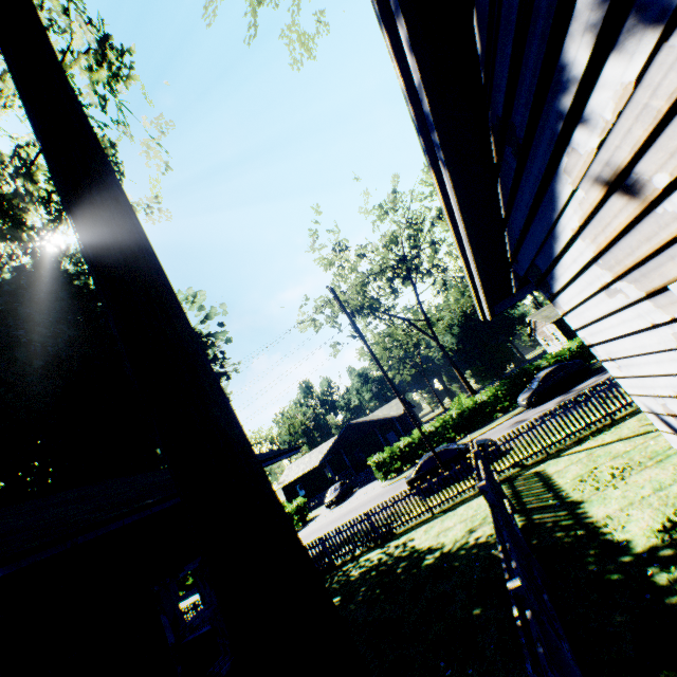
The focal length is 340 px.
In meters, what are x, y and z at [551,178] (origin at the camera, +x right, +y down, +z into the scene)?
(1.73, -1.30, 2.75)

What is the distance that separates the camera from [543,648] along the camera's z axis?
3.17 meters

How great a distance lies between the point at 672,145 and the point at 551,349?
5167 cm

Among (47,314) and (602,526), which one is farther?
(47,314)

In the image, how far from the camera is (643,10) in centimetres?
146

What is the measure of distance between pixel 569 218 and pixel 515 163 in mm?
705

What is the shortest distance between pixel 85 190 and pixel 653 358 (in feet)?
20.4

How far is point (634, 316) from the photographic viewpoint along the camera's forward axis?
292 cm

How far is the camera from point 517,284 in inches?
198

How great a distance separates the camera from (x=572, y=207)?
274cm

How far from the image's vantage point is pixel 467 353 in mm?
69312

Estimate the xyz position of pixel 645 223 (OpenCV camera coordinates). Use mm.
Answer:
(1973, -737, 2174)

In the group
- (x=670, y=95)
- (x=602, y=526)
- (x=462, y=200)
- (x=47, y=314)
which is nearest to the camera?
(x=670, y=95)

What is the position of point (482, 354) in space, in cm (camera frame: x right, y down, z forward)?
(2797, 318, 6556)

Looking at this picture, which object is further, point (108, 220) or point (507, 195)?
point (108, 220)

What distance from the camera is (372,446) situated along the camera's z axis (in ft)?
145

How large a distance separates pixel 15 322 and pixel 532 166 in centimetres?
1486

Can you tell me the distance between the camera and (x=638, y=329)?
298 cm

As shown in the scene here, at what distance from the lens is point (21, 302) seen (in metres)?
11.9

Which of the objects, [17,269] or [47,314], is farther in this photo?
[47,314]

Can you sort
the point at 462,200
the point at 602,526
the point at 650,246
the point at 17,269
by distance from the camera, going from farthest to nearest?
1. the point at 17,269
2. the point at 602,526
3. the point at 462,200
4. the point at 650,246

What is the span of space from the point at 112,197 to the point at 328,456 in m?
40.2

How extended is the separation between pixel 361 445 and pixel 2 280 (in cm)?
3941
